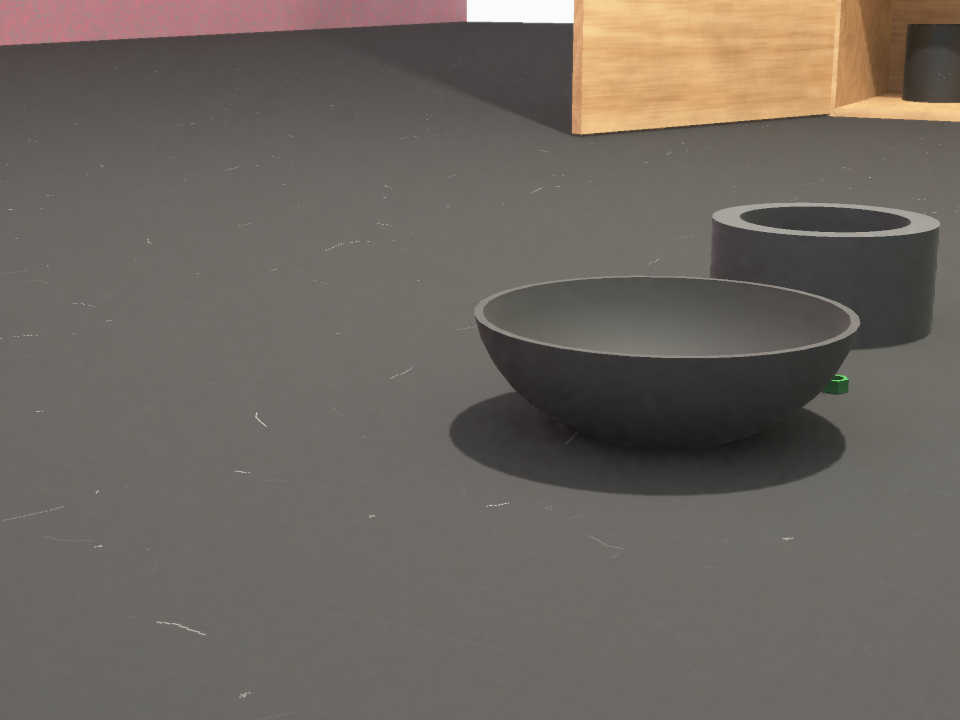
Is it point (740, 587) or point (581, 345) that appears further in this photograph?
point (581, 345)

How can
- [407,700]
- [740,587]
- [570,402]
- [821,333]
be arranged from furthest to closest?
[821,333]
[570,402]
[740,587]
[407,700]

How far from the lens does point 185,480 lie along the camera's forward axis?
478 mm

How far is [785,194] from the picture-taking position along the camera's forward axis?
3.647 feet

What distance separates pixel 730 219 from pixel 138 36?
11.383 ft

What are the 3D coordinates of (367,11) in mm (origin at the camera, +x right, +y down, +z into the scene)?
(-362, -1120, 4879)

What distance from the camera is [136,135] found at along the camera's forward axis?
151.7cm

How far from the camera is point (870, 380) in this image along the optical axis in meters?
0.598

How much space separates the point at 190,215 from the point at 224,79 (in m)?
1.395

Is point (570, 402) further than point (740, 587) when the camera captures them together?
Yes

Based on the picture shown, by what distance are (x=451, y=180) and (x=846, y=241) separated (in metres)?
0.581

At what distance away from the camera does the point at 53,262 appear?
842 mm

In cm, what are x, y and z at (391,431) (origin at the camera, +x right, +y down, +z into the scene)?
(-3.1, 2.5, 53.0)

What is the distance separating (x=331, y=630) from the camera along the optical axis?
368mm

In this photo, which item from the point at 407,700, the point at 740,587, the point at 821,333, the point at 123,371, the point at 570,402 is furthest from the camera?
the point at 123,371

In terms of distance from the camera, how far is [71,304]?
73.4 cm

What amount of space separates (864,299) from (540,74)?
1.890m

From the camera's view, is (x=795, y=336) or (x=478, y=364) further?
(x=478, y=364)

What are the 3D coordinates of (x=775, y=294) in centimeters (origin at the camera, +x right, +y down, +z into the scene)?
(11.1, -2.5, 56.9)

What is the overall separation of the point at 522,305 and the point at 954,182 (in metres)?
0.716

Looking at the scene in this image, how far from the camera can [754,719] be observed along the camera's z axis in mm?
325

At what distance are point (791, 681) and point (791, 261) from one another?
33.2 centimetres

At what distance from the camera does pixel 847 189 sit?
3.735ft
